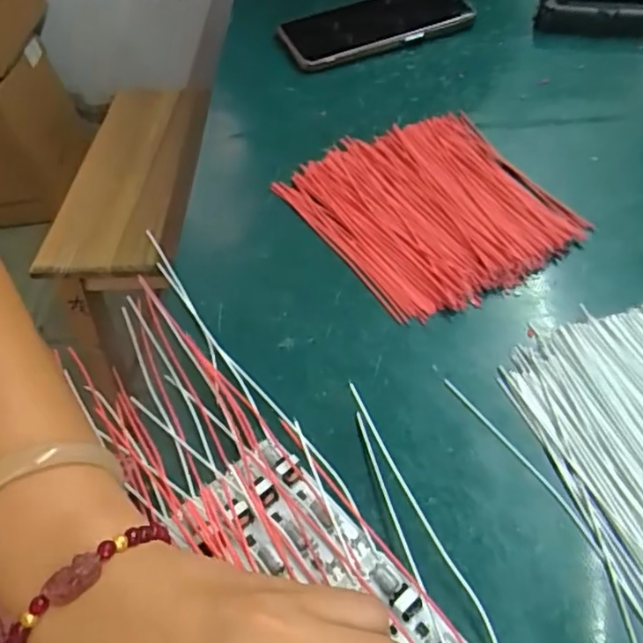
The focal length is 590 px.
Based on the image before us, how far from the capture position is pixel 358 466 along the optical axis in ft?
0.929

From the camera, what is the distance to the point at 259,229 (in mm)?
386

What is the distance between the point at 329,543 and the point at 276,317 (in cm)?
13.1

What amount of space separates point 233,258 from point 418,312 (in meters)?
0.122

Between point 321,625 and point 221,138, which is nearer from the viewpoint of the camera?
point 321,625

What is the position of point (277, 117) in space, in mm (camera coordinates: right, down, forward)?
(-33, -155, 451)

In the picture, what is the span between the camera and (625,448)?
0.275 meters

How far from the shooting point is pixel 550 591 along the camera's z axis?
0.800 ft

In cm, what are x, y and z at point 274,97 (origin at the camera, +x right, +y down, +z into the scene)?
(-3.7, -17.7, 46.7)

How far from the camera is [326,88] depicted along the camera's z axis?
0.475 metres

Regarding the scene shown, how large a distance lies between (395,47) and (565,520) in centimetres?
39.6

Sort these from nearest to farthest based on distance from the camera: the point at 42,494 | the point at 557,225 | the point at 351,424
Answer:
the point at 42,494, the point at 351,424, the point at 557,225

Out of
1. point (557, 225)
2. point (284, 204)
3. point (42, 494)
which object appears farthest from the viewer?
point (284, 204)

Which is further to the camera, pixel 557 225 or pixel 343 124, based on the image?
pixel 343 124

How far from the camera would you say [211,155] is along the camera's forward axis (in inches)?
16.65

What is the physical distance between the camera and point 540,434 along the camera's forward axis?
28.5 cm

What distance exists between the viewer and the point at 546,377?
0.989 ft

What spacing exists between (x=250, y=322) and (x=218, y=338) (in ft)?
0.067

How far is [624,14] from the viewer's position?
46.8cm

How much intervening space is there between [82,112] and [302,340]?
1549 millimetres

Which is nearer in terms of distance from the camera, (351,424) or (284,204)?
(351,424)

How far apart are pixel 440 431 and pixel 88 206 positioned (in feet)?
1.889

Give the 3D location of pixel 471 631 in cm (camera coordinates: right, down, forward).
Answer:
(6.1, 12.7, 24.1)
